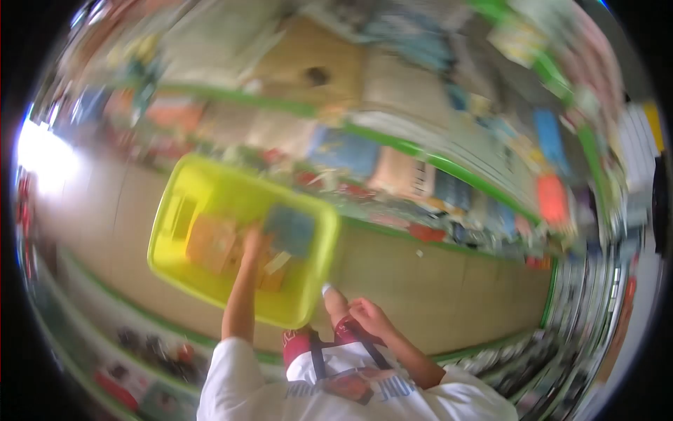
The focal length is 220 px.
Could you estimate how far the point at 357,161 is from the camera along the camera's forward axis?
584mm

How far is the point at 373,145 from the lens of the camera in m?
0.576

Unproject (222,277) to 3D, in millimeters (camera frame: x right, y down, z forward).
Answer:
(-457, 272, 690)

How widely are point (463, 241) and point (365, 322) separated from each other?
0.930 metres

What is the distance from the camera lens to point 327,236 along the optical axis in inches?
24.94

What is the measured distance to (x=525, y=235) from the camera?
0.939 metres

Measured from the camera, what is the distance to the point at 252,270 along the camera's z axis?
1.516ft

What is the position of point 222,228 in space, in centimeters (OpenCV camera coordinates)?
(-47.1, 9.0, 74.3)

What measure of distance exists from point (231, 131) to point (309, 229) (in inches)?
16.85

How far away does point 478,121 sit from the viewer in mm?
475

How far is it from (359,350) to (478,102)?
75.8 cm

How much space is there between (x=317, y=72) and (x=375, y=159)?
1.164 feet

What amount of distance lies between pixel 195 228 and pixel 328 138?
24.60 inches

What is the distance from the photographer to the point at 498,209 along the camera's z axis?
771 mm

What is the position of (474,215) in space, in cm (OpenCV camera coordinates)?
(52.1, 4.0, 73.4)

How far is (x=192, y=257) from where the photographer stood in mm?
650

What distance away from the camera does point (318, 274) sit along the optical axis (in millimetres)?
593
